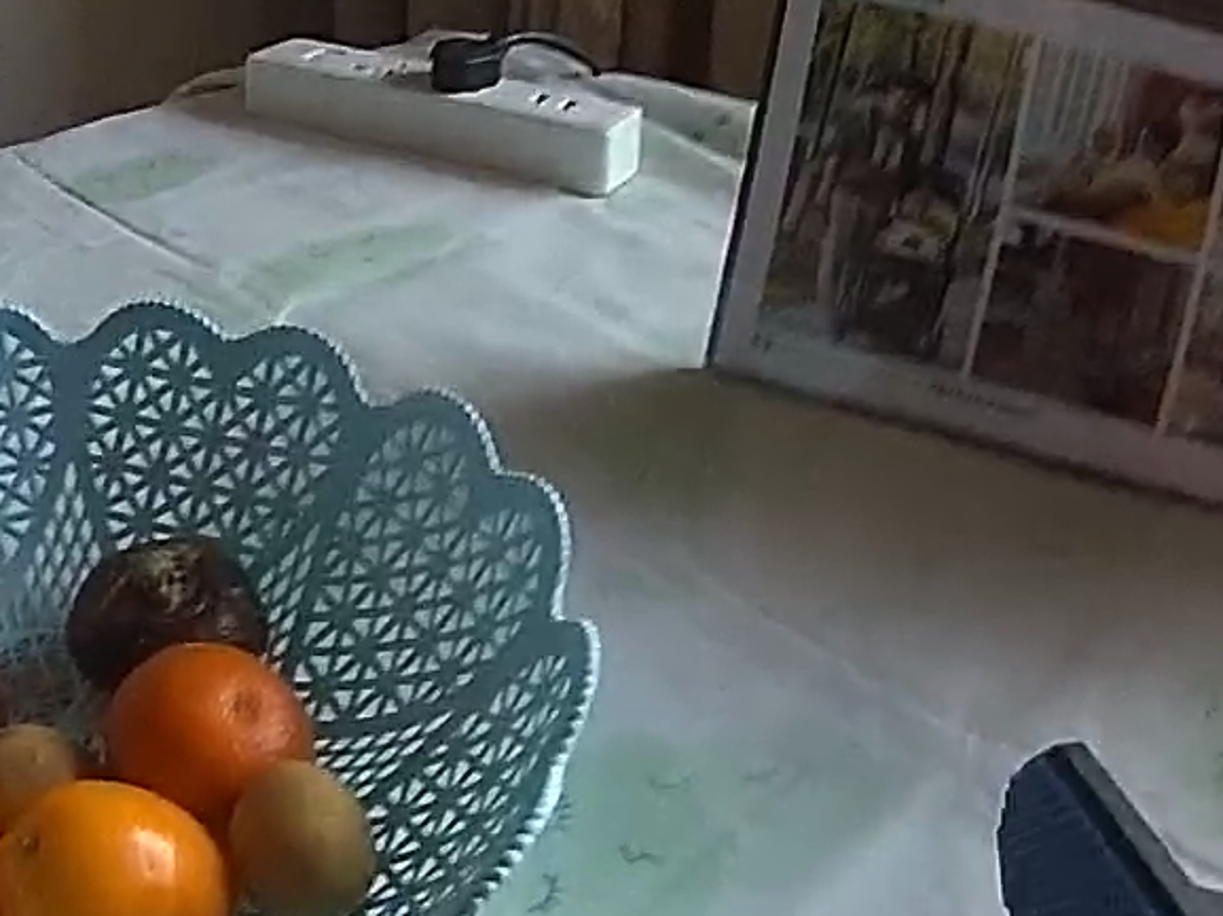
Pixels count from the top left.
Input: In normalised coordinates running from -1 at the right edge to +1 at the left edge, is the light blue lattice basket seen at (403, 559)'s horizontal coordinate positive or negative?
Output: positive
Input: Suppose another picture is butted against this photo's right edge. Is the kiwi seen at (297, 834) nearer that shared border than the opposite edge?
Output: no
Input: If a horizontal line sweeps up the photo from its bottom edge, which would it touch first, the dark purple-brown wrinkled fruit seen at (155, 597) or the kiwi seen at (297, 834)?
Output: the kiwi
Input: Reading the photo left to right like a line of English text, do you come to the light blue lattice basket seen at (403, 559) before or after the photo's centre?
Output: before
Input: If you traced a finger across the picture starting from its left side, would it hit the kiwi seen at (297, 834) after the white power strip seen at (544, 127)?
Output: no
